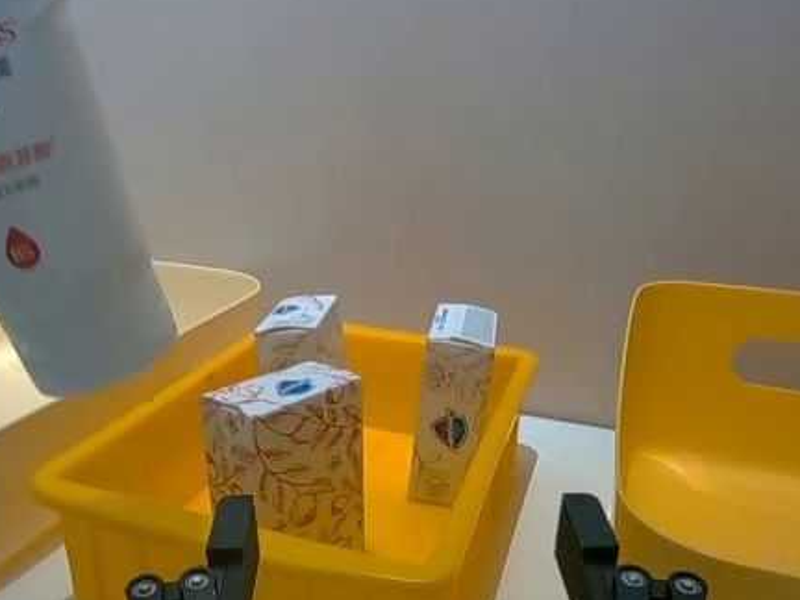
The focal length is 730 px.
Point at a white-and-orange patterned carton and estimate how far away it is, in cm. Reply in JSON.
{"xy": [280, 428], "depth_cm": 29.5}
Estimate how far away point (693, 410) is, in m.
0.452
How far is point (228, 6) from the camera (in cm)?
50.8
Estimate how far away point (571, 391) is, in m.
0.520
